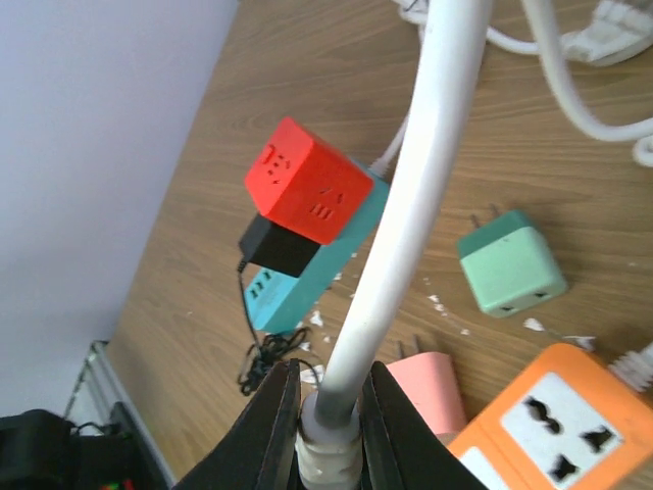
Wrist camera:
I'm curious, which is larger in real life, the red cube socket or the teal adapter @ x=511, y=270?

the red cube socket

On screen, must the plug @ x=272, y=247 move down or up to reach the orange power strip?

down

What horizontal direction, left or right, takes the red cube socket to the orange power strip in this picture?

right

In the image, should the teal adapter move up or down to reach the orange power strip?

down

